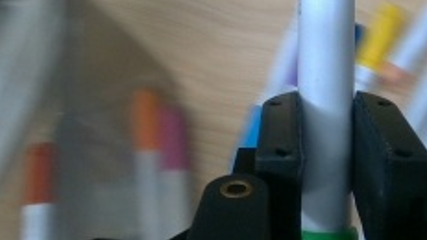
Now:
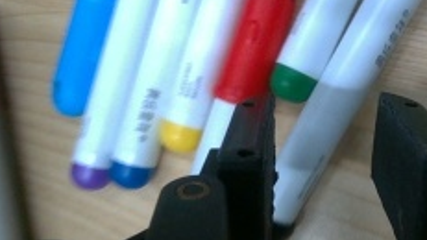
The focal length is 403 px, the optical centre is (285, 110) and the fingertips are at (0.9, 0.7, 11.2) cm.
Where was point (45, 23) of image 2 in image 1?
[224, 121]
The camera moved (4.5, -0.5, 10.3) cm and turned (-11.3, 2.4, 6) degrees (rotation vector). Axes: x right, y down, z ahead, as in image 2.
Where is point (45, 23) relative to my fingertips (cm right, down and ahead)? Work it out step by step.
Same point in image 1: (224, 121)
Lens distortion: small
Without the rotation = (224, 121) rotated by (11.3, -2.4, -6) degrees = (203, 48)
Parallax in x = 203 - 45 = 158 px
Pixels from centre = 203 - 285 = -82 px
Depth = (focal length * move right - pixels from centre * move ahead) / parallax = (403 * 4.5 - (-82) * 10.3) / 158 = (1813.5 - (-844.6)) / 158 = 2658.1 / 158 = 16.8 cm
Right of the camera = (x - centre x) * depth / focal length = (45 - 285) * 16.8 / 403 = -10.0 cm
Down from the camera = (y - centre y) * depth / focal length = (23 - 110) * 16.8 / 403 = -3.6 cm
Offset = (right, down, depth) - fingertips = (-10.0, -3.6, 16.8) - (0.9, 0.7, 11.2) = (-10.9, -4.3, 5.6) cm
Would closing now pinch that exact spot? no
